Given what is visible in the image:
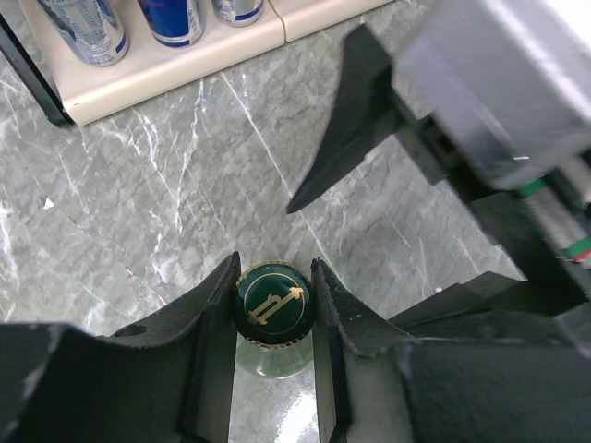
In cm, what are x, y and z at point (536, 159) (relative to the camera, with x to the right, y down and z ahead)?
(4.9, -1.3, 7.2)

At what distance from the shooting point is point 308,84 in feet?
1.268

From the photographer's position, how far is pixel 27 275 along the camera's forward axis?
0.325 m

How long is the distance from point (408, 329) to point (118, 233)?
27.5cm

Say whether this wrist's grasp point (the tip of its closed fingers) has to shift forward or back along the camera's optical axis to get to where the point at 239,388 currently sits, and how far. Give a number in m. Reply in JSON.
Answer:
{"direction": "back", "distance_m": 0.097}

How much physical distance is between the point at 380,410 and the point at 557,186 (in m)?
0.114

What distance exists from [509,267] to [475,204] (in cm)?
25.3

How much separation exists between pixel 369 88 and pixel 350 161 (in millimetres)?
61

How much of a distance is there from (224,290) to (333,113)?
0.101 metres

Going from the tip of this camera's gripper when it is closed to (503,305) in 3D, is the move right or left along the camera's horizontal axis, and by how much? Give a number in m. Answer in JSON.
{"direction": "right", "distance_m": 0.089}

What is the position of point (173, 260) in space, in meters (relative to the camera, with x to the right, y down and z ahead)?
(-0.113, 0.034, 0.337)

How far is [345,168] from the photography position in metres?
0.206

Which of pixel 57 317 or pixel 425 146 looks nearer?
pixel 425 146

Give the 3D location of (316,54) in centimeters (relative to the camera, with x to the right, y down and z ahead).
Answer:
(2.4, -18.5, 39.5)

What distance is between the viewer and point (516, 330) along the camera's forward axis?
0.138 meters

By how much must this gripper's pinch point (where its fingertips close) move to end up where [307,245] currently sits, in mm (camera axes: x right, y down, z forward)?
(18, 3, 200)

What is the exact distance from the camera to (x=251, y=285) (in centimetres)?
11.1

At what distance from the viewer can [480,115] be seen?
0.247 ft

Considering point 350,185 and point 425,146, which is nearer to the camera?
point 425,146

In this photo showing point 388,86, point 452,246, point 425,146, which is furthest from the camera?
point 452,246

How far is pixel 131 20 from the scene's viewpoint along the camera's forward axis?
358mm

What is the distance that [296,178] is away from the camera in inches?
14.29

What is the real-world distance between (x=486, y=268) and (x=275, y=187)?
8.82 inches

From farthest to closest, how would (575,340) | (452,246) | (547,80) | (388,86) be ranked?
(452,246) → (388,86) → (575,340) → (547,80)

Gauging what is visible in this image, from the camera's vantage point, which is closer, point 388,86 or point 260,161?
point 388,86

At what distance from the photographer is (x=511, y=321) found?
13.9cm

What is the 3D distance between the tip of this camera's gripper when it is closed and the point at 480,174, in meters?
0.086
